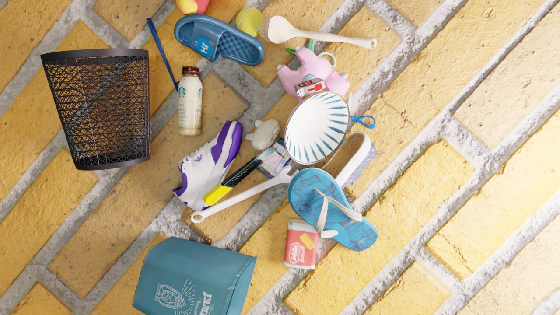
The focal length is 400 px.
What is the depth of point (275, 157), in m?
0.925
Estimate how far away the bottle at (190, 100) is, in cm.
95.3
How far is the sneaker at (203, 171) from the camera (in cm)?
94.9
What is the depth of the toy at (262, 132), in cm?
93.6
